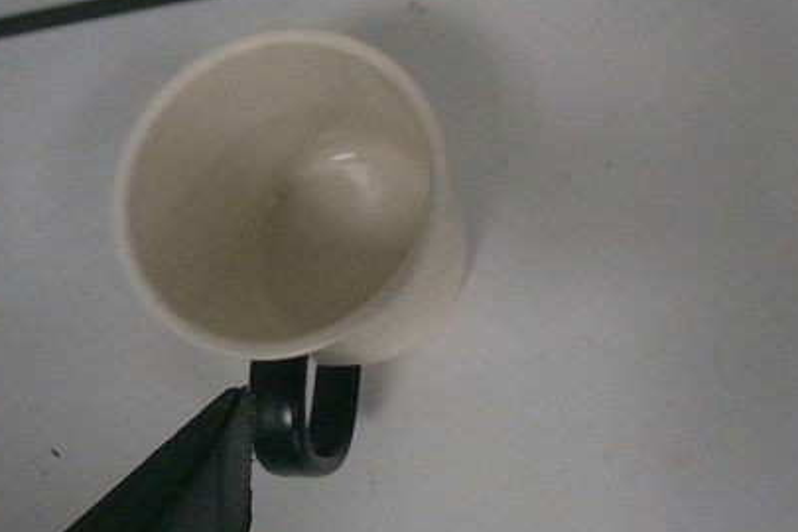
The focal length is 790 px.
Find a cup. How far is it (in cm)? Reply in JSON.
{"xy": [290, 225], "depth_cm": 29.7}
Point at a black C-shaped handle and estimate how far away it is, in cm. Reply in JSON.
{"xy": [290, 448], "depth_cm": 21.4}
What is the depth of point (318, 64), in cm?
23.2
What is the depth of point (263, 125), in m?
0.263
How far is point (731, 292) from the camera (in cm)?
27.5
